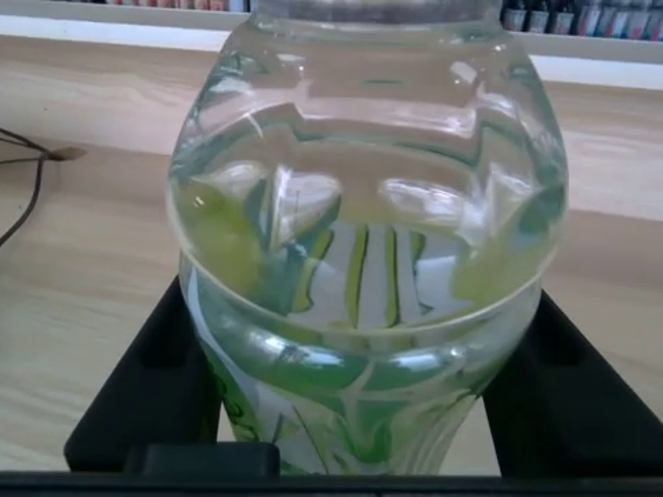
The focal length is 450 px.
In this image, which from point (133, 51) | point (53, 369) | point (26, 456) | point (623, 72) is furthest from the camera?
point (133, 51)

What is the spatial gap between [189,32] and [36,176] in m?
0.277

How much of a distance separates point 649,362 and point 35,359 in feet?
1.388

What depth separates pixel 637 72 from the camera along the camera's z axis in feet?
1.108

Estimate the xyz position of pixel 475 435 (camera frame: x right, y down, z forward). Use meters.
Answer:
(0.083, 0.109, 0.265)

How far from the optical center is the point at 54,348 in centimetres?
30.6

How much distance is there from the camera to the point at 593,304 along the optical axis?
367mm

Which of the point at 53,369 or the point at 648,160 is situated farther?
the point at 648,160

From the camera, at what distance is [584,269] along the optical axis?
404 mm

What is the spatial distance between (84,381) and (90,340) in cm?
3.8

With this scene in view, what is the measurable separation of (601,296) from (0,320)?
1.542 ft

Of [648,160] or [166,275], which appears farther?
[648,160]

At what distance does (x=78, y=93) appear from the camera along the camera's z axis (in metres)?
0.568

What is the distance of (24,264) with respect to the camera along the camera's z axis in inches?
15.02

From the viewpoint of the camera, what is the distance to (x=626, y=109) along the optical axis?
16.88 inches

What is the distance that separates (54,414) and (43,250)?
19.4 cm

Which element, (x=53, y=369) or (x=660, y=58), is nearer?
(x=53, y=369)

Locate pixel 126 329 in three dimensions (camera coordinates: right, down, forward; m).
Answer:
(-0.151, 0.059, 0.324)

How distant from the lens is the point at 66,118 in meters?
0.591

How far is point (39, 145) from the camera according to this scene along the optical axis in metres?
0.576

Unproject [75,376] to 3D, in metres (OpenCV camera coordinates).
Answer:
(-0.168, 0.084, 0.288)

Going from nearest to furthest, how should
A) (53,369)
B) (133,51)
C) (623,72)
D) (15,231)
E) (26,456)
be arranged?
(26,456) → (53,369) → (623,72) → (15,231) → (133,51)

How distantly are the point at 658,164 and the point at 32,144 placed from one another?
72.5cm
